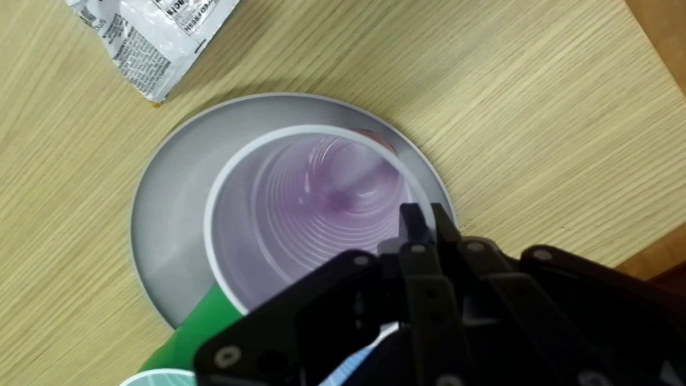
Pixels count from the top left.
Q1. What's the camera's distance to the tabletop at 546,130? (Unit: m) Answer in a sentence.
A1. Along the camera's viewing axis, the tabletop at 546,130 is 0.290 m out.

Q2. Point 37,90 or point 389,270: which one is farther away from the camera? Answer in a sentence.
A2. Of point 37,90 and point 389,270, the one with the larger depth is point 37,90.

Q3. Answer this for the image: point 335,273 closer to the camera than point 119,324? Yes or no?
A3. Yes

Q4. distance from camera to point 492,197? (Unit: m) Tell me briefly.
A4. The picture puts point 492,197 at a depth of 0.310 m.

